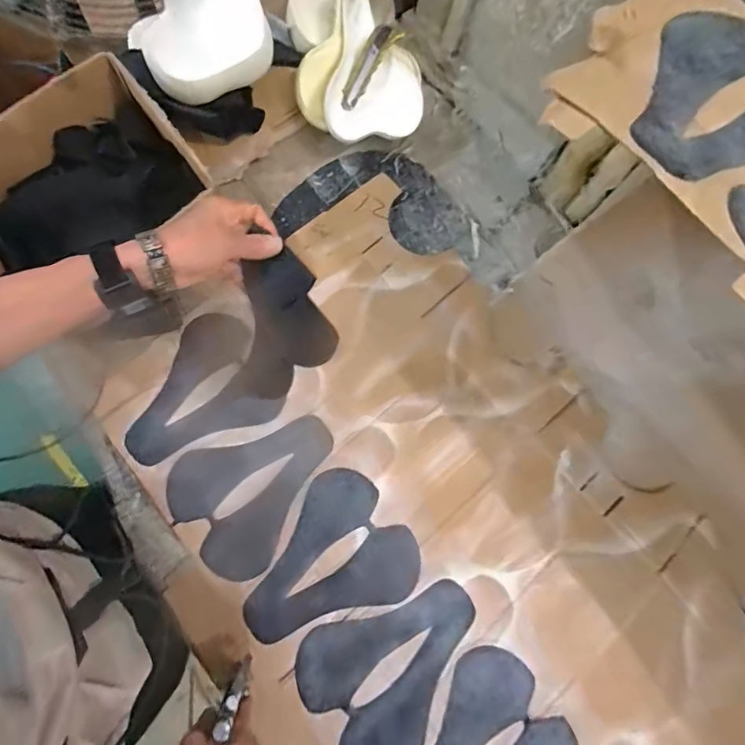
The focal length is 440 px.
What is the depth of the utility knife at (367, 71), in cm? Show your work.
Edges: (387, 23), (344, 110)
Real size parallel to the image plane ≈ 15.3 cm
Size in the image = √((387 - 344)² + (110 - 23)²) = 97 px
Depth = focal length · real size / size in the image = 440 · 15.3 / 97 = 69.4 cm
